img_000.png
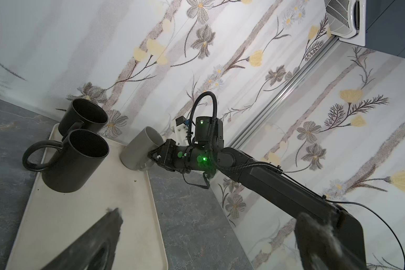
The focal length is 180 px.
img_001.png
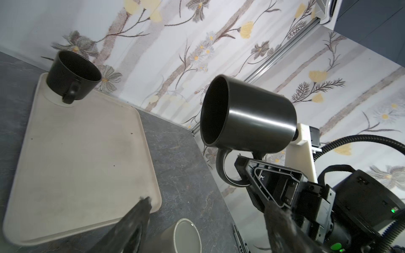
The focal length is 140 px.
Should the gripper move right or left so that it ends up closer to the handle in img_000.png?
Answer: left
